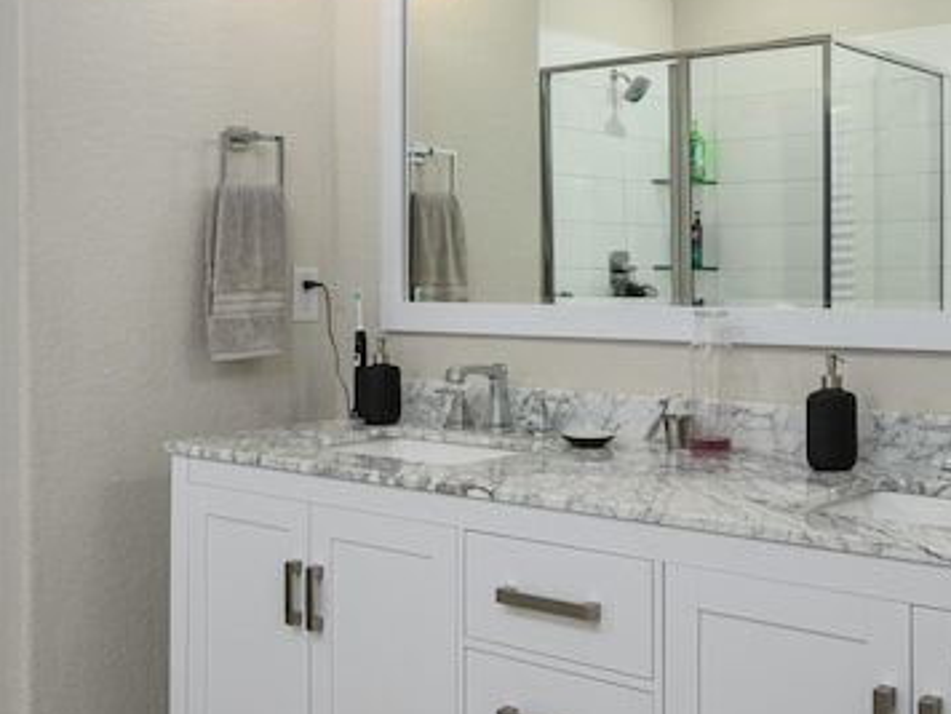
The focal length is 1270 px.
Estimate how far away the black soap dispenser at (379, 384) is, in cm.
271.7
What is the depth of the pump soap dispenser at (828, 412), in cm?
206.6
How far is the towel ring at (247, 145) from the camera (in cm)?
279.3
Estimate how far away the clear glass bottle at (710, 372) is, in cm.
235.2
